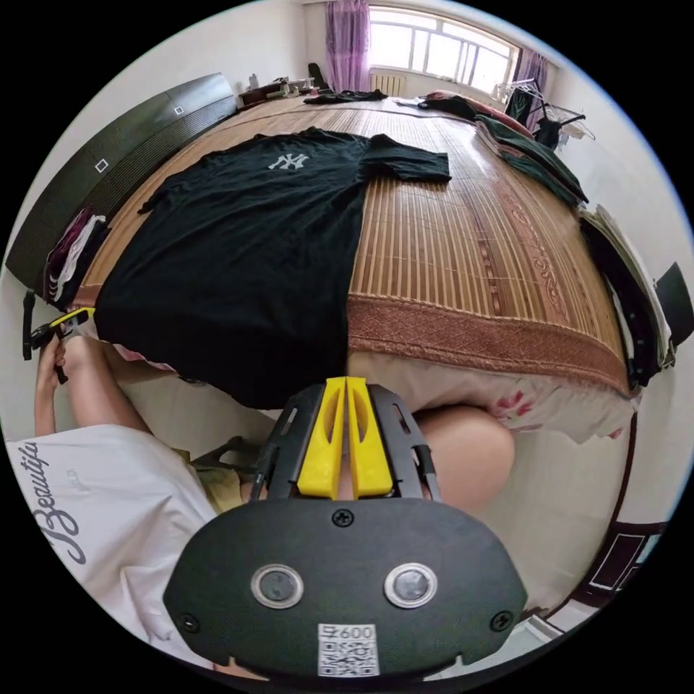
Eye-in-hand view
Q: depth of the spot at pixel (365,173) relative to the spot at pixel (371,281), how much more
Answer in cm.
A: approximately 6.7 cm
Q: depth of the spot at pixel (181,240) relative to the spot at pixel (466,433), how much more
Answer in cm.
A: approximately 7.6 cm
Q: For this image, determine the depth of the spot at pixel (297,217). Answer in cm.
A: approximately 29.4 cm
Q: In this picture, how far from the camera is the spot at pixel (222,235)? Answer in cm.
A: approximately 28.9 cm
